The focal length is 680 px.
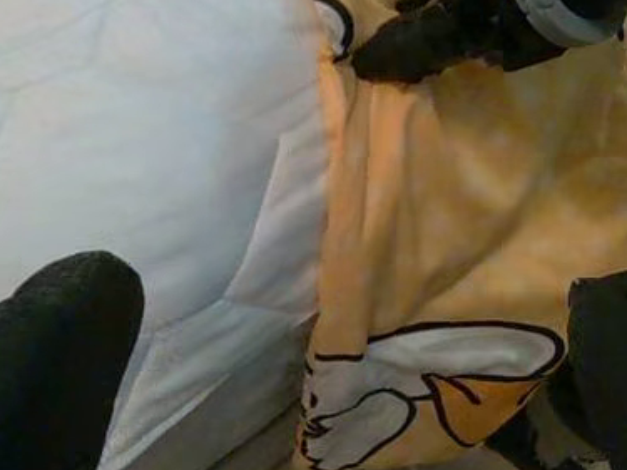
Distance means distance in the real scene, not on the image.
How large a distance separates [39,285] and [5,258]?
212 millimetres

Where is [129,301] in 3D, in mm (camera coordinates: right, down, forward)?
(-26, 9, 94)

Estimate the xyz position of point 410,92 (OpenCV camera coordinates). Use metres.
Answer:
(0.046, -0.067, 0.327)

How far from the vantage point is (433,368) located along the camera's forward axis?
0.45 metres

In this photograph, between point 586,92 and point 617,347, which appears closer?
point 617,347

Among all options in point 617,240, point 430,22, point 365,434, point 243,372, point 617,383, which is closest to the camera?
point 617,383

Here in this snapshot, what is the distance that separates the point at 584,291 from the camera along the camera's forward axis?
0.10 m

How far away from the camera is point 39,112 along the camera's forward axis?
29.0cm

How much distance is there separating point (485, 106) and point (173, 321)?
190mm

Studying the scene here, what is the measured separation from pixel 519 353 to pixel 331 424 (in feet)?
0.44

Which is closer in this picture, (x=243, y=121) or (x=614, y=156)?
(x=243, y=121)

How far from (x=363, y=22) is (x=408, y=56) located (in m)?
0.04

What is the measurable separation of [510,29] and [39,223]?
204 millimetres

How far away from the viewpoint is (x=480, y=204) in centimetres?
37.1

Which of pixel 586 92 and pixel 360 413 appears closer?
pixel 586 92

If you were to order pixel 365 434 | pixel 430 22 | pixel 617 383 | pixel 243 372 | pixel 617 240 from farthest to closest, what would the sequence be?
pixel 365 434
pixel 617 240
pixel 243 372
pixel 430 22
pixel 617 383

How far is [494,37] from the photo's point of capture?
10.68 inches

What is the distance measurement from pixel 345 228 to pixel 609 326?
0.24m

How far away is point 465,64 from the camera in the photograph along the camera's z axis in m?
0.34

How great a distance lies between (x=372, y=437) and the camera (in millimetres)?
503

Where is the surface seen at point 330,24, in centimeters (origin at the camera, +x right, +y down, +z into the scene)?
(0.8, -9.8, 31.9)

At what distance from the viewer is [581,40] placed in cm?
25.3

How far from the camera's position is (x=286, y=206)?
0.32 metres
